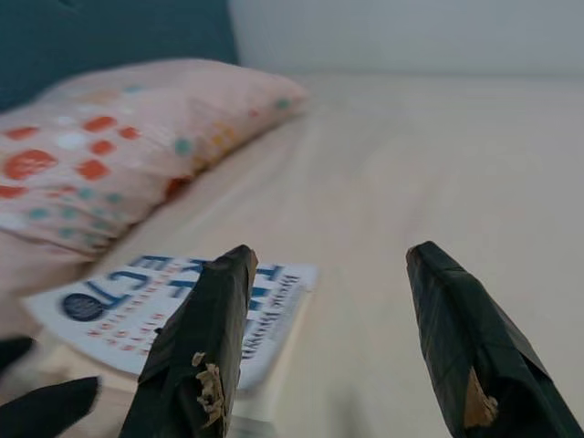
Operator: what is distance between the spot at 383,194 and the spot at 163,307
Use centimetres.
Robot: Roughly 27.2 cm
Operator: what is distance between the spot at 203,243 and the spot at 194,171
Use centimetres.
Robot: Roughly 16.2 cm
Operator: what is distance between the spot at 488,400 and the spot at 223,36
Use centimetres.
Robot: Roughly 106.6 cm
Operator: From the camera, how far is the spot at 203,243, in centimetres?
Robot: Roughly 41.0 cm
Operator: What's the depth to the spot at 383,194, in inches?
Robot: Roughly 17.4 in
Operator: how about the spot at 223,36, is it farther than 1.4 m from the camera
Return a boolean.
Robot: False
